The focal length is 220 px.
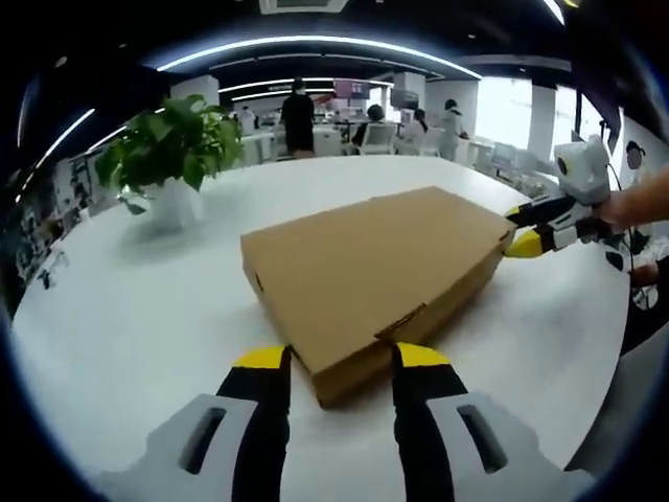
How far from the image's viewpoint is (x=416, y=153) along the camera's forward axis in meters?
2.813

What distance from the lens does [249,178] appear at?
72.7 cm

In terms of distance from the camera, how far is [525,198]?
2.082 feet

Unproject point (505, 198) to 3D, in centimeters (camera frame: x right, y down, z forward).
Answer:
(55.9, -17.5, 59.6)

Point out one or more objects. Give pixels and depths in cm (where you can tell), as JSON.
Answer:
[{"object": "flat brown cardboard shoe box", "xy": [376, 274], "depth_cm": 14.4}, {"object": "potted green plant", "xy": [172, 157], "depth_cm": 29.5}, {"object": "white round tabletop", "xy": [136, 314]}]

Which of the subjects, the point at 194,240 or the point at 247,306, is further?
the point at 194,240

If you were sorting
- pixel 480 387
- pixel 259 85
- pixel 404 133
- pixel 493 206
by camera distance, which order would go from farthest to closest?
pixel 259 85
pixel 404 133
pixel 493 206
pixel 480 387

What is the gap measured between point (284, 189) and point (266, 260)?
486 mm

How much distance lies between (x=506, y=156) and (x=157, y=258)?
5.128 meters

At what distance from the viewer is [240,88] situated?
4650 mm

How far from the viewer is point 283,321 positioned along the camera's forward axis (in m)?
0.115

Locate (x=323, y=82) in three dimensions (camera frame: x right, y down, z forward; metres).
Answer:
(-0.564, -4.884, 5.112)

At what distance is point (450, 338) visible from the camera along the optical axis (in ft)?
0.664

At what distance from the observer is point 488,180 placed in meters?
0.785

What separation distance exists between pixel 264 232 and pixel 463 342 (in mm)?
227

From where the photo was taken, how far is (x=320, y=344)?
10.3cm

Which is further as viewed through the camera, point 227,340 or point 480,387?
point 227,340

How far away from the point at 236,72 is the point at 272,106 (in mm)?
1663
